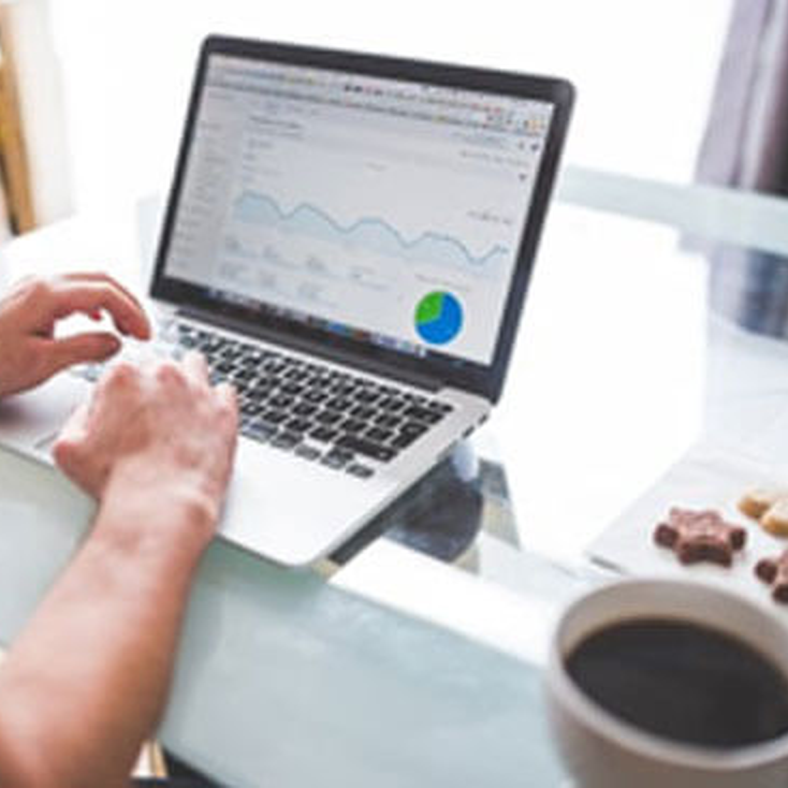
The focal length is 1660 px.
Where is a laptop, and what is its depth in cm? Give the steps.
Location: (336, 273)
Endpoints: (220, 531), (464, 71)
Size in the image = sqrt((464 - 220)**2 + (531 - 71)**2) = 521 px
Physical size ~ 37.8 cm
Depth = focal length * physical size / size in the image = 1660 * 37.8 / 521 = 120.4 cm
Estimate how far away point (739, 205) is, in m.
1.494
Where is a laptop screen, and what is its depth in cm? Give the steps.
Location: (357, 205)
Endpoints: (181, 170), (520, 235)
Size in the image = sqrt((520 - 181)**2 + (235 - 170)**2) = 345 px
Physical size ~ 25.6 cm
Depth = focal length * physical size / size in the image = 1660 * 25.6 / 345 = 123.2 cm
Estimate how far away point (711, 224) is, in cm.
149.0
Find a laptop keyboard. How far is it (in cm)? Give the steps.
Location: (314, 406)
Endpoints: (91, 372), (413, 441)
Size in the image = sqrt((413 - 91)**2 + (441 - 372)**2) = 329 px
Physical size ~ 22.9 cm
Depth = focal length * physical size / size in the image = 1660 * 22.9 / 329 = 115.5 cm
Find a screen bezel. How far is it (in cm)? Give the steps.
Location: (391, 71)
Endpoints: (177, 179), (537, 230)
Size in the image = sqrt((537 - 177)**2 + (230 - 179)**2) = 364 px
Physical size ~ 26.0 cm
Depth = focal length * physical size / size in the image = 1660 * 26.0 / 364 = 118.6 cm
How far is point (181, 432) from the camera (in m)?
1.052
